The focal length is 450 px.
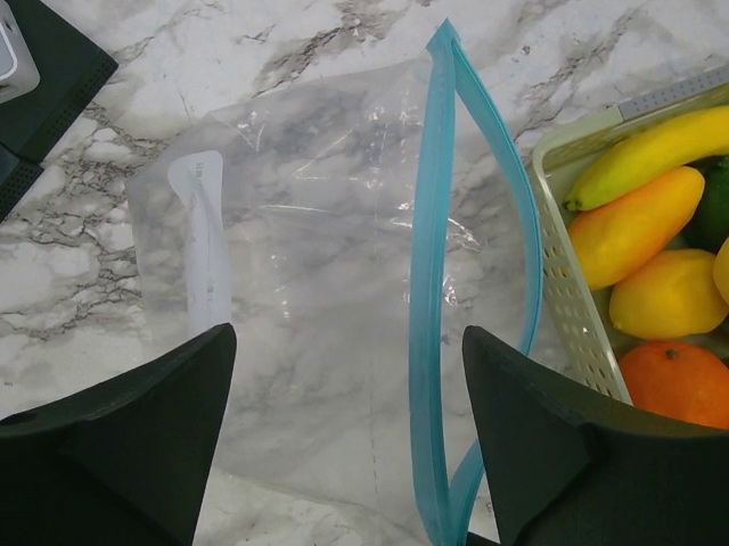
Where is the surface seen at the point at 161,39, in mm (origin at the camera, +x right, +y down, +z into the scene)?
(-164, -190, 350)

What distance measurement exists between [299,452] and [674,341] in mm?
289

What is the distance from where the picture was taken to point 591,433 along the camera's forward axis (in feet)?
0.211

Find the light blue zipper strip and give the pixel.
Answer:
(424, 284)

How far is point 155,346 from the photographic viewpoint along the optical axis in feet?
1.140

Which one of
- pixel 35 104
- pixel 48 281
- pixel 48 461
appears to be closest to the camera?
pixel 48 461

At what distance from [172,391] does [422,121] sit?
311 mm

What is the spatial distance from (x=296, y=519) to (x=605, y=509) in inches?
13.39

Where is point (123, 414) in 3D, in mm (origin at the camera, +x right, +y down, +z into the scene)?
(-44, 25, 80)

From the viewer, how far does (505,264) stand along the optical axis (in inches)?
14.06

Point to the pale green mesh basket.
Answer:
(566,284)

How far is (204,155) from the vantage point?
35.0cm

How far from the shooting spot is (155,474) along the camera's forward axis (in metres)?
0.092

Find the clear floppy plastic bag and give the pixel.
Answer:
(308,216)

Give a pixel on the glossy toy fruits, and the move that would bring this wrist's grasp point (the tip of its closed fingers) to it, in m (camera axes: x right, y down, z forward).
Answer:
[632, 222], offset (0.184, -0.057, 0.148)

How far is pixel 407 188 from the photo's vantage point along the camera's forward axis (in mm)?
355

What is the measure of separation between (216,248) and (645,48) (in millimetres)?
385

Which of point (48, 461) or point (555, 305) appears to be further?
point (555, 305)

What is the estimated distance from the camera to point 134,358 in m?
0.347

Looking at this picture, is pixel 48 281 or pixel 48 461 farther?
pixel 48 281

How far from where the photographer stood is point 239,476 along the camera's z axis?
34.9 centimetres
